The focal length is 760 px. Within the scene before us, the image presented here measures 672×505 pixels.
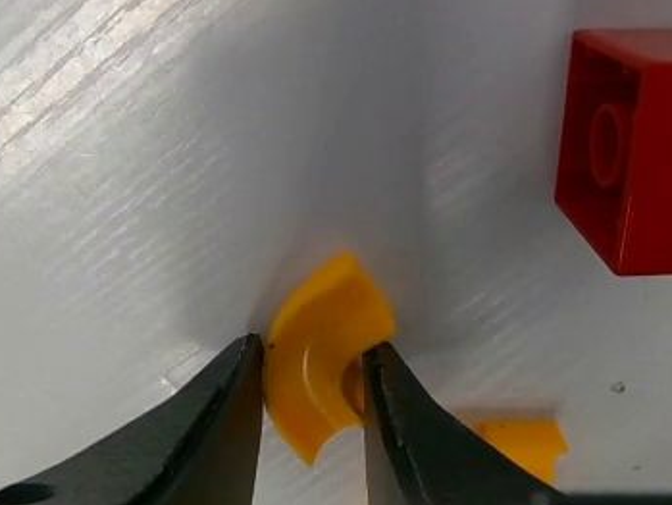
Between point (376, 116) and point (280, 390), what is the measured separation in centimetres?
5.6

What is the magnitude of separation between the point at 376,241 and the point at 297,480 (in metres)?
0.06

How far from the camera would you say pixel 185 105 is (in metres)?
0.13

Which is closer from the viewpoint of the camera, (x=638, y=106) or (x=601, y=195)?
(x=638, y=106)

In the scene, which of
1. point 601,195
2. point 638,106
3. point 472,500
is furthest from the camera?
point 601,195

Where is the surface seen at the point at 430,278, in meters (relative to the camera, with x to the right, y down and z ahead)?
(0.018, 0.005, 0.144)

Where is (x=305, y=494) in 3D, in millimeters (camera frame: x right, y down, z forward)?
(-7, 54, 166)

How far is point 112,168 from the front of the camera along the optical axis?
0.13 m

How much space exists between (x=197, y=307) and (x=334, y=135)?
4.3cm

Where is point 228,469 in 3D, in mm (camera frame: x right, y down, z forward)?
(-15, 31, 106)

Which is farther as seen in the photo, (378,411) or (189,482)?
(378,411)

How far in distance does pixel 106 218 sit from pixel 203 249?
1.8 centimetres

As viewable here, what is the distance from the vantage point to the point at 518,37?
4.97 inches

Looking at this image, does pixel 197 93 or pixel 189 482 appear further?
pixel 197 93

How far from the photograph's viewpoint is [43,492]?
0.07 meters

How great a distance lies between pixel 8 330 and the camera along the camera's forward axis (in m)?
0.15

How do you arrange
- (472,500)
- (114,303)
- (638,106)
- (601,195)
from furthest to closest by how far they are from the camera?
(114,303) > (601,195) > (638,106) > (472,500)

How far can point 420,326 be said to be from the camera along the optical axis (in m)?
0.15

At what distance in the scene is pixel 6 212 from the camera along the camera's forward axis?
0.451 ft

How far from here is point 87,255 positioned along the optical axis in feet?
0.46

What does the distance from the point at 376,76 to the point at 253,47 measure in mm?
21

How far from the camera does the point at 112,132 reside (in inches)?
5.18

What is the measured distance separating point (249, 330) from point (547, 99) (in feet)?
0.23
